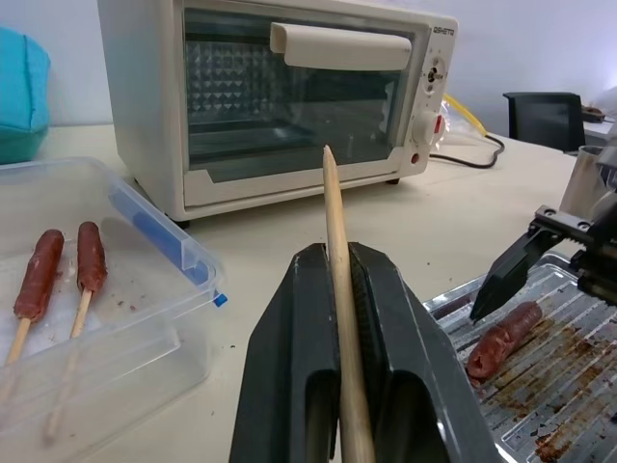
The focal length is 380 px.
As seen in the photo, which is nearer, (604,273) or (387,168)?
(604,273)

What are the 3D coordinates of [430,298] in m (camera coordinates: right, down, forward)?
(0.096, 0.049, 0.292)

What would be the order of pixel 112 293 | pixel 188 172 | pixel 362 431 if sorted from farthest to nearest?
pixel 188 172
pixel 112 293
pixel 362 431

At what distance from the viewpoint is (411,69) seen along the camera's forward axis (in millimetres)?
391

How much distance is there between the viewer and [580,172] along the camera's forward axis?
422mm

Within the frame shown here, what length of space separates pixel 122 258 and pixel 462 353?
25.3cm

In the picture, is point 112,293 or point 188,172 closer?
point 112,293

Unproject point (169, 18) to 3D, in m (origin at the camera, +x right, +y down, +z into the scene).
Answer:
(-0.091, -0.144, 0.248)

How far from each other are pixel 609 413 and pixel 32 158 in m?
0.57

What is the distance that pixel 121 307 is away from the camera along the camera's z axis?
0.801 feet

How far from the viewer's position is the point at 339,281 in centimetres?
8.4

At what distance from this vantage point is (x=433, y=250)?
0.36 meters

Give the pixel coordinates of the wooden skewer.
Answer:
(337, 281)

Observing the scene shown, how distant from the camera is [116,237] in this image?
314 millimetres

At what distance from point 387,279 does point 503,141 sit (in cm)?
85.1

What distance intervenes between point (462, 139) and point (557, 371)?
1.951 feet

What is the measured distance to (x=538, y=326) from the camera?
27.2 cm

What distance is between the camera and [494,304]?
244 mm
